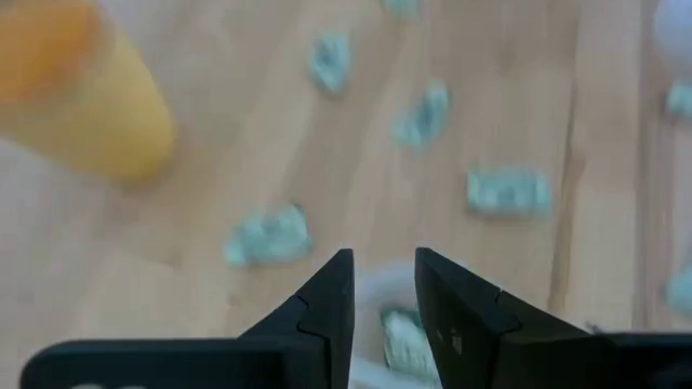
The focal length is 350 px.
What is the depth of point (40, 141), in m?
0.182
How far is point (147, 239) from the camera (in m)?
0.241
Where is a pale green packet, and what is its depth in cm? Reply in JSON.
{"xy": [505, 192], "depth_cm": 23.4}
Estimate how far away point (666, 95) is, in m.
0.263
